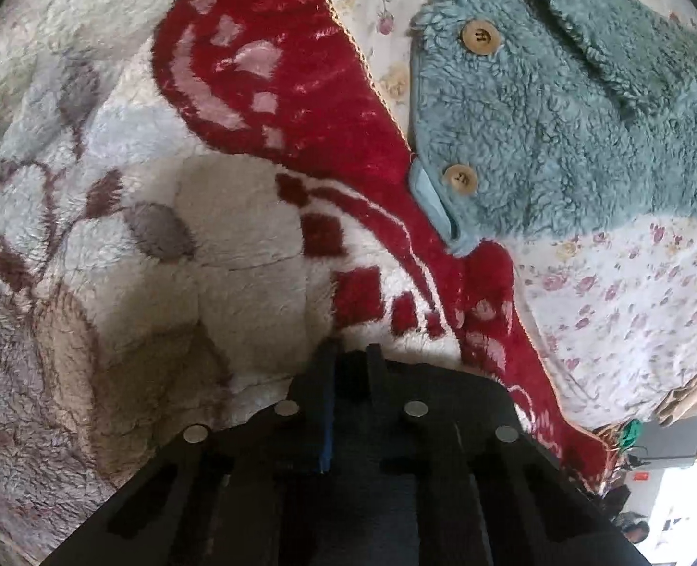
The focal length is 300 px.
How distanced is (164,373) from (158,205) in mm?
61

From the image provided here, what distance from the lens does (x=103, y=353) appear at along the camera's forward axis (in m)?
0.069

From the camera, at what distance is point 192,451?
6.1 cm

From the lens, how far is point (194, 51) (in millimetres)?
94

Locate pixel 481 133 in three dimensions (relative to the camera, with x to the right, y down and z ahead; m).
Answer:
(0.097, -0.110, 0.181)

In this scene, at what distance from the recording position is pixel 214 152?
11.2 cm

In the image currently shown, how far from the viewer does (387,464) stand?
0.067m

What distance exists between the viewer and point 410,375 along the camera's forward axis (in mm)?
140

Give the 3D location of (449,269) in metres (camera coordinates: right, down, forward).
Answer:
(0.071, -0.010, 0.201)

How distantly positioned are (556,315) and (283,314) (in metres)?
0.335

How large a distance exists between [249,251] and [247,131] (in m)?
0.064

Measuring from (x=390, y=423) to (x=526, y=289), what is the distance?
27.5 cm

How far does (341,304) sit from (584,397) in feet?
1.885

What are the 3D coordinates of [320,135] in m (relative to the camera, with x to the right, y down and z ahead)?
(-0.016, -0.083, 0.151)

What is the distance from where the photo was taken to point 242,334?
0.328 ft

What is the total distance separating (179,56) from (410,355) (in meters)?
0.190

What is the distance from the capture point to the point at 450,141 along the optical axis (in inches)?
7.64

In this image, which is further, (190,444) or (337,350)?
(337,350)

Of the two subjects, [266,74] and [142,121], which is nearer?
[142,121]

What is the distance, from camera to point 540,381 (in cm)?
32.8

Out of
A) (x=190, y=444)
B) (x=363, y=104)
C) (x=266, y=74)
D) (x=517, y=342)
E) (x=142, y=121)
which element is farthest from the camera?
(x=517, y=342)

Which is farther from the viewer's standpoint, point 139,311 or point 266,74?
point 266,74

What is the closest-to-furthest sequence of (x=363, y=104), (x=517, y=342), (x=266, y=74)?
(x=266, y=74) → (x=363, y=104) → (x=517, y=342)
